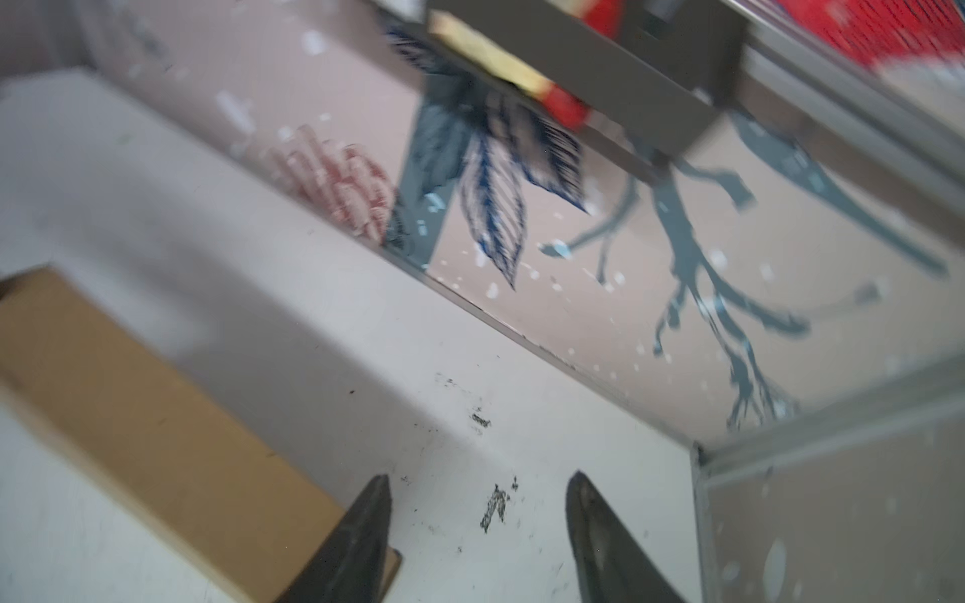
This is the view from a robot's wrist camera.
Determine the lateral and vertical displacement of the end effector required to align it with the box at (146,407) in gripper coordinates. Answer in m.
To center the box at (146,407) on the tool axis, the gripper moves 0.186 m left and 0.050 m down.
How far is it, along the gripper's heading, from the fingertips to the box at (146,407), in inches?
In the pointing direction, the distance still to close between the jaws and the box at (146,407) is 3.3 in.
